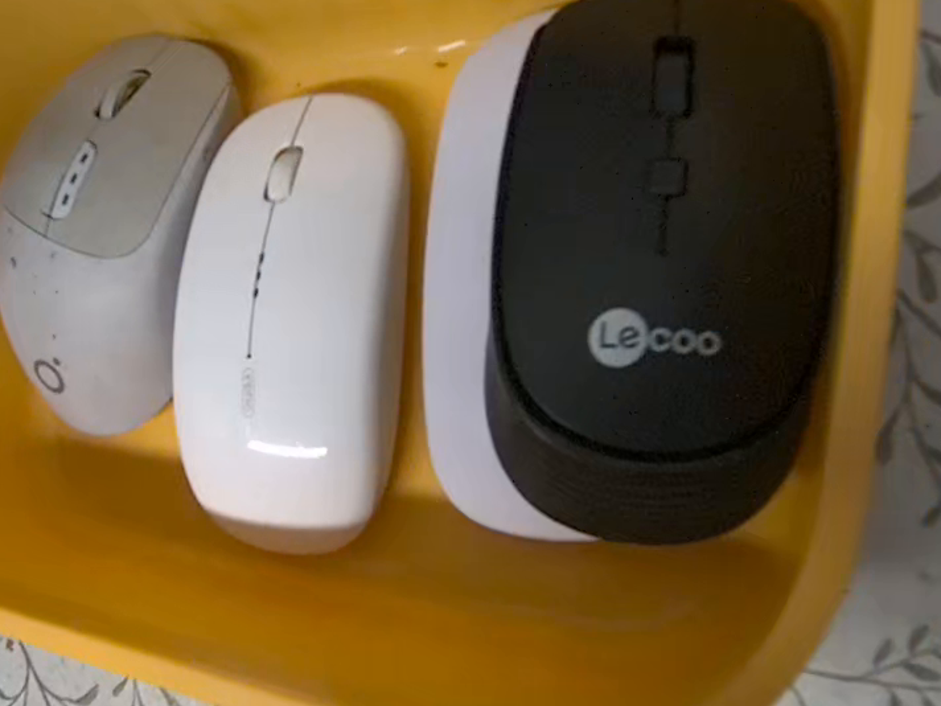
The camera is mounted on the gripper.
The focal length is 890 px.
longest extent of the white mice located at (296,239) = 11 cm
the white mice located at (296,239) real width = 6 cm
